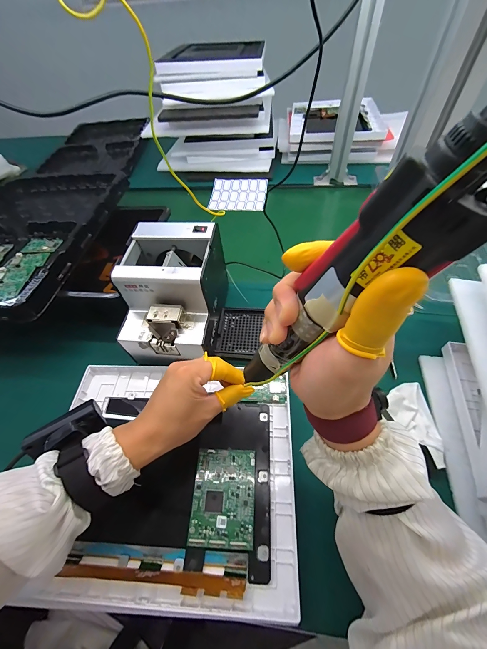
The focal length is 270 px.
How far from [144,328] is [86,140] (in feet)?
3.38

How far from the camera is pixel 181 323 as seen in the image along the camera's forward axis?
0.37 meters

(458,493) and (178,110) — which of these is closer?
(458,493)

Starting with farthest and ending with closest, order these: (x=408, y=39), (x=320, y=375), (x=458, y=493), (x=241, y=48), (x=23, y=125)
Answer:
(x=23, y=125)
(x=241, y=48)
(x=408, y=39)
(x=458, y=493)
(x=320, y=375)

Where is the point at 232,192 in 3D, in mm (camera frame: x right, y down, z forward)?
(-29, -367, 740)

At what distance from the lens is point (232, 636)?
0.48 m

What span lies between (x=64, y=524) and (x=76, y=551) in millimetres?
116

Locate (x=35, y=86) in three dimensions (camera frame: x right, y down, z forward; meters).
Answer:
(-0.802, -0.916, 1.027)

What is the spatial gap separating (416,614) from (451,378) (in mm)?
287

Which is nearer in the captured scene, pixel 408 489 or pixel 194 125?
pixel 408 489

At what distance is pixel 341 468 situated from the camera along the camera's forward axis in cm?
19.2

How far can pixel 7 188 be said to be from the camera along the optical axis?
0.64 m

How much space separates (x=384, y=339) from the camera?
130 mm

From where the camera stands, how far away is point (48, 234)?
1.751 feet

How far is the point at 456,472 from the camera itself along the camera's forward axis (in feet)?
1.02

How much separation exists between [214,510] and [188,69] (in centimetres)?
87.6

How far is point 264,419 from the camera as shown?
0.36 metres

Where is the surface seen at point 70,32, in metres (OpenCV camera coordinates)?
(-0.694, -1.171, 1.069)

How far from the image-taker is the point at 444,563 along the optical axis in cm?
18.9

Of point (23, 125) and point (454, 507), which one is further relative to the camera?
point (23, 125)

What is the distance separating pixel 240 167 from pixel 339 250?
771mm

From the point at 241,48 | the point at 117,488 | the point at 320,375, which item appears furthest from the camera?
the point at 241,48

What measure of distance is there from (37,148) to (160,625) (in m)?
1.40
